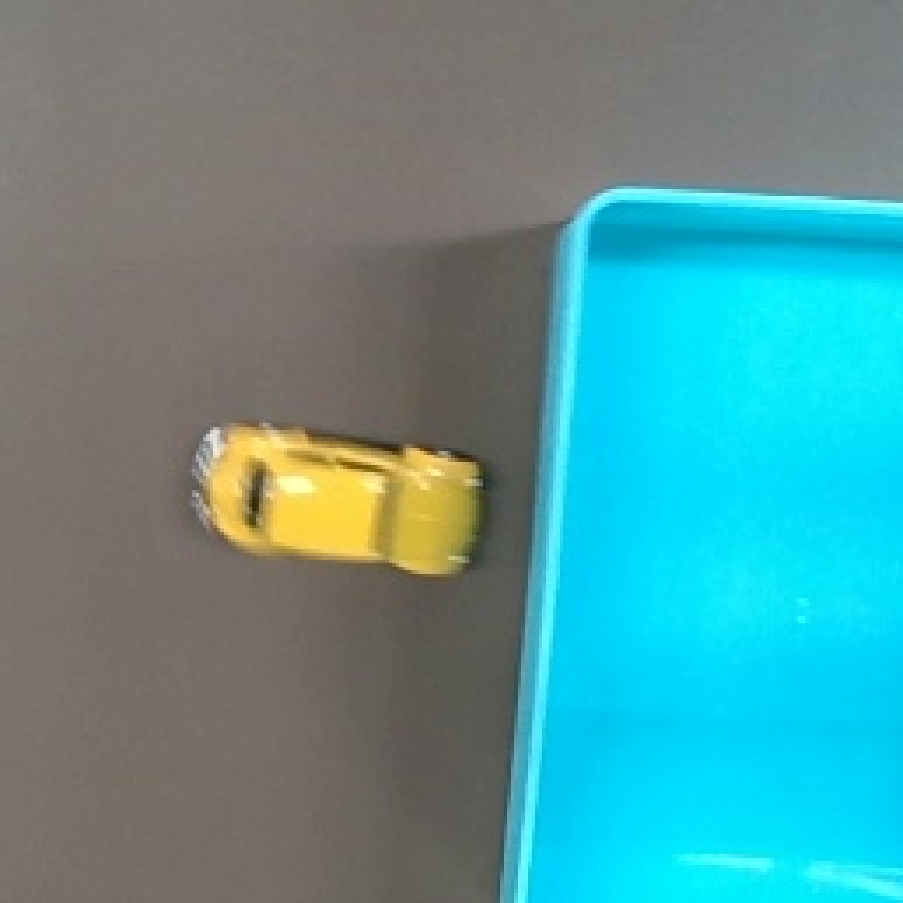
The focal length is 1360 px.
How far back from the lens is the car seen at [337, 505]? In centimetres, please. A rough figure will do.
51 centimetres

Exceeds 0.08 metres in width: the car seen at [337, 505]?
no

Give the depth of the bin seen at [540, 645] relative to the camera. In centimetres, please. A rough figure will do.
47 centimetres

